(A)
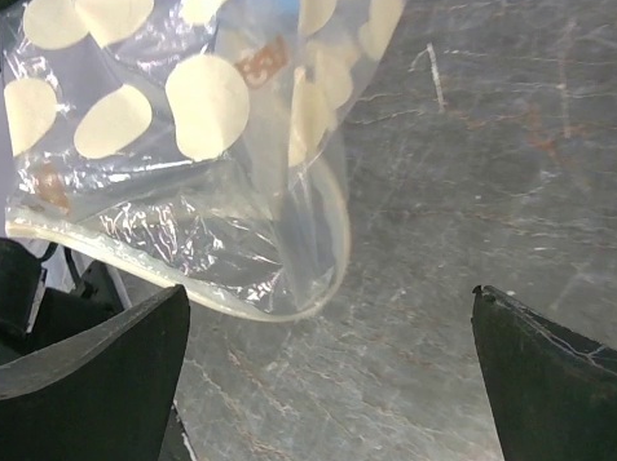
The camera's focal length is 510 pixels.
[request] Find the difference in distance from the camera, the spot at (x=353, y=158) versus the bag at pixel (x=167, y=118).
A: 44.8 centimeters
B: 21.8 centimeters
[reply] B
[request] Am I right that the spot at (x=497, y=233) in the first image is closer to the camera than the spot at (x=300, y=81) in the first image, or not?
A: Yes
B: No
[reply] B
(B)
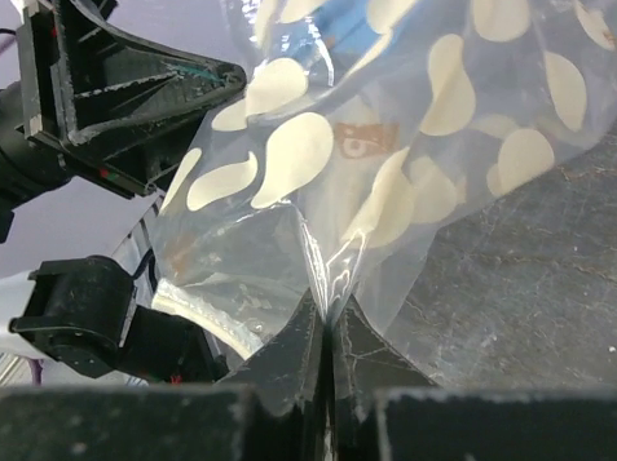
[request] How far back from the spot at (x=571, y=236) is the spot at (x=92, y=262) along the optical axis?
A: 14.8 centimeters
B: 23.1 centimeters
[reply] A
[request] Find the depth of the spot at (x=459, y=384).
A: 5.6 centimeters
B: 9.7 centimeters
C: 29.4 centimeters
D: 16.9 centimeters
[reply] C
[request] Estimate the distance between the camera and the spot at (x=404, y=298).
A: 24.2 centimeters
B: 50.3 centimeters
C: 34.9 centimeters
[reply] C
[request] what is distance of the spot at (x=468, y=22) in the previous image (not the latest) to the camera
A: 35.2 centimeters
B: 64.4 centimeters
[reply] A
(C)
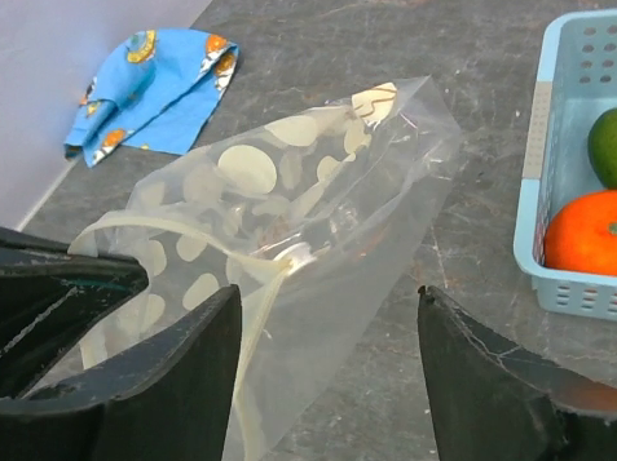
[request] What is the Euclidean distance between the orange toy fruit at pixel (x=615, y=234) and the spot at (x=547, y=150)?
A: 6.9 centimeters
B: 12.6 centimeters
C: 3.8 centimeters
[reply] A
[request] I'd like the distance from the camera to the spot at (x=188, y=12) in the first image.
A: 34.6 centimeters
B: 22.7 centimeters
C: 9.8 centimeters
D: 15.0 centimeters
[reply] D
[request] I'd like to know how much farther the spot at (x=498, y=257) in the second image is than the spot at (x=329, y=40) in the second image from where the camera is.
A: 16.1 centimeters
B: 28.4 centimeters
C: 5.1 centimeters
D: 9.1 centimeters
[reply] A
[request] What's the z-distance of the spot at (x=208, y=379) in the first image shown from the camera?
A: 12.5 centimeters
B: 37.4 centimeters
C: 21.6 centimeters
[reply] B
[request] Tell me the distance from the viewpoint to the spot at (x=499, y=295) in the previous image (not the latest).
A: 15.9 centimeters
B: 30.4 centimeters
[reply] B
